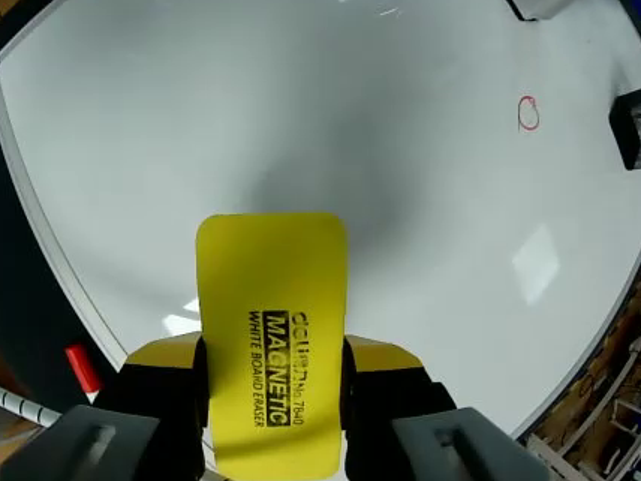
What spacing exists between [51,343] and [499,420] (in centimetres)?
38.0

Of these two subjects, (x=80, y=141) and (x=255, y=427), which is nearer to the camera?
(x=255, y=427)

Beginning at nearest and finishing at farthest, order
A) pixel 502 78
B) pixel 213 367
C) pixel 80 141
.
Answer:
pixel 213 367, pixel 80 141, pixel 502 78

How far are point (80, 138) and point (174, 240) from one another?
0.10 metres

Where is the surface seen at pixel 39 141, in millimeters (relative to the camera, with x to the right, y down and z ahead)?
(-198, -65, 150)

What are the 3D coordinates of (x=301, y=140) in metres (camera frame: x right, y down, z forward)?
(-0.010, -0.059, 0.179)

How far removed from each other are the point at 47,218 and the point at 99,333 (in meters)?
0.09

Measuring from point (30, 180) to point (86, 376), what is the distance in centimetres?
14.9

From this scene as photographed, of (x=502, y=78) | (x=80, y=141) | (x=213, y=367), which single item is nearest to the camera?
(x=213, y=367)

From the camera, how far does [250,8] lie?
0.545 feet

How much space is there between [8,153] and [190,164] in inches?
6.41

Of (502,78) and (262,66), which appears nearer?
(262,66)

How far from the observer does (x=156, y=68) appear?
161 mm

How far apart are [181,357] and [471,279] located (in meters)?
0.19

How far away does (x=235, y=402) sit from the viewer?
0.09 m

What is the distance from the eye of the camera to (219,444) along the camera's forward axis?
93mm

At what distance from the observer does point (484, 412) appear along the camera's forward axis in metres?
0.22

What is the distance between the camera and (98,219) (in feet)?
0.54

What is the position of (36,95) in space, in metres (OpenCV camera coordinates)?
(-0.210, -0.104, 0.145)

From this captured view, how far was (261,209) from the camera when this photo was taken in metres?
0.18

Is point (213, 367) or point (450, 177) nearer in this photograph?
point (213, 367)

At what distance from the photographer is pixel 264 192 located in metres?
0.18

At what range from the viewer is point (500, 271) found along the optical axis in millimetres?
208
